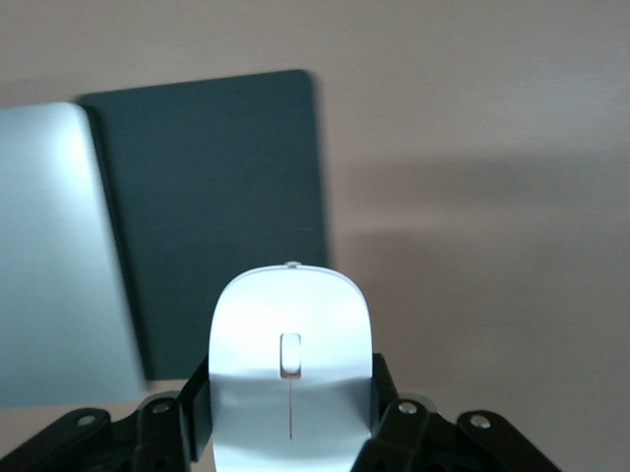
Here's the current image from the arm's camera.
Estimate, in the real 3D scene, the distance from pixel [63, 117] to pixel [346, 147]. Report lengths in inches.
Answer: Roughly 7.1 inches
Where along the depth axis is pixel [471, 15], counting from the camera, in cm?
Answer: Roughly 22.6 centimeters
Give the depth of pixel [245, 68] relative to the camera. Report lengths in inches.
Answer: Roughly 9.4 inches
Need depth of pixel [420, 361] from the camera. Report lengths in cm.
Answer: Roughly 27.3 centimeters
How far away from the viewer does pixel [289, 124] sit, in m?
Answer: Roughly 0.243 meters
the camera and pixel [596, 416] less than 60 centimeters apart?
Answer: Yes
